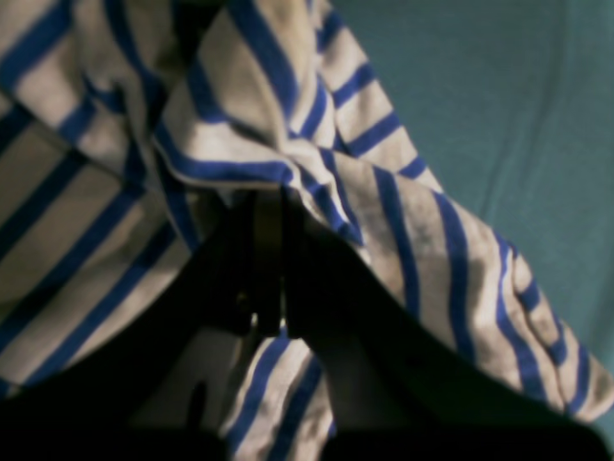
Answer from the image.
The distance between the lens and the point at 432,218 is 12.3 cm.
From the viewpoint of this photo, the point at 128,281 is 10.7 cm away.
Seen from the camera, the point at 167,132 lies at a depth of 8.8 cm.
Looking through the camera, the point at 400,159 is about 12.5 cm away.
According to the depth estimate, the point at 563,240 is 17.0 cm from the camera.
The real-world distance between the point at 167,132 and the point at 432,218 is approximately 8.8 cm.
